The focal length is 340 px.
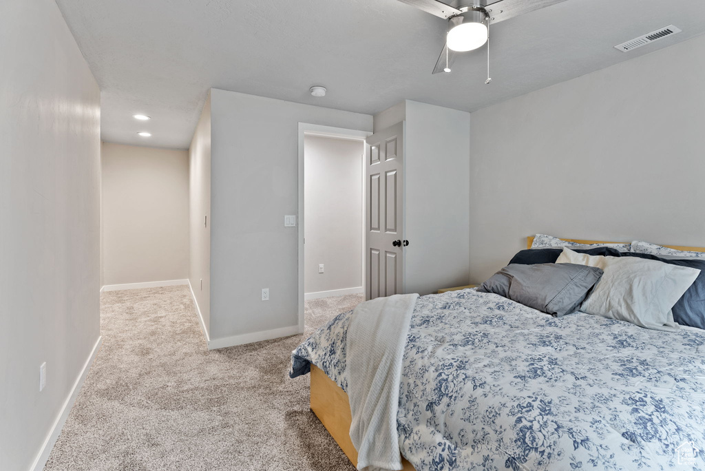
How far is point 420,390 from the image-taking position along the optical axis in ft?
4.06

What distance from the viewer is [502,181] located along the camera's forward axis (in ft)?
11.2

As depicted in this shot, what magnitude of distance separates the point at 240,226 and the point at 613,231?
10.0 feet

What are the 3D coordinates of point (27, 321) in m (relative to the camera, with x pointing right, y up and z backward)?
(-1.40, -0.37, -1.47)

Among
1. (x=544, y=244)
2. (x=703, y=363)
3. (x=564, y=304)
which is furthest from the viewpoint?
(x=544, y=244)

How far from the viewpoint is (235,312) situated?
3143 millimetres

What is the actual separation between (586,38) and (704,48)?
701 mm

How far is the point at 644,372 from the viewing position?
1160 millimetres

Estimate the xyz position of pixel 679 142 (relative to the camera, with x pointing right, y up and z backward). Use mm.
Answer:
(2135, 605, -2236)

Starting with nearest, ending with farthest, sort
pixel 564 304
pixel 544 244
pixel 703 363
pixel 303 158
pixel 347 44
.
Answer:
1. pixel 703 363
2. pixel 564 304
3. pixel 347 44
4. pixel 544 244
5. pixel 303 158

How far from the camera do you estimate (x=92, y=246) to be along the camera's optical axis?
108 inches

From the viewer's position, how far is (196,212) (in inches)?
167

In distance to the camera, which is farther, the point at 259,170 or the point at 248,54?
the point at 259,170

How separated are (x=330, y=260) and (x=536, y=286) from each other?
10.6 ft

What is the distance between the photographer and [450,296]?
2.21 m

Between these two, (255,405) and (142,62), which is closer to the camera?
(255,405)

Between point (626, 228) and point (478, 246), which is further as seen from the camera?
point (478, 246)

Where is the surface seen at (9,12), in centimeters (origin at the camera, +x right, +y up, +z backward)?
(-130, 84, -130)

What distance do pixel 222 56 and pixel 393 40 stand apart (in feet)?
3.95

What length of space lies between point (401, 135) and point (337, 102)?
28.6 inches

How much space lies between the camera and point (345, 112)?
3.65 meters

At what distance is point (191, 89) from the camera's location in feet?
9.91

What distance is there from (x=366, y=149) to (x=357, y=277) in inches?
83.6
